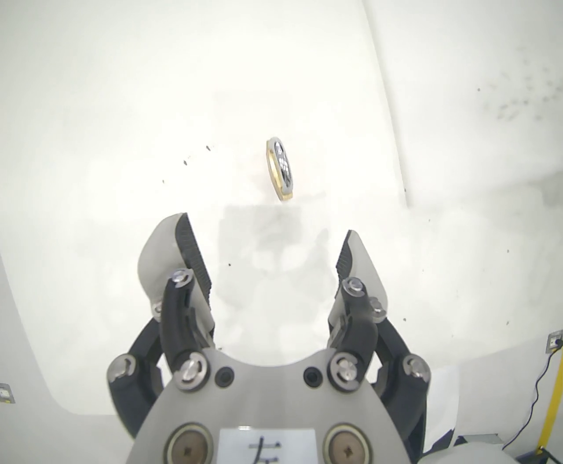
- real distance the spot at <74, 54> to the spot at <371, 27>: 26 centimeters
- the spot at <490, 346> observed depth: 22 centimeters
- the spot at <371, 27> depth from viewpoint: 17 centimeters
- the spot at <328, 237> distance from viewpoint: 19 centimeters
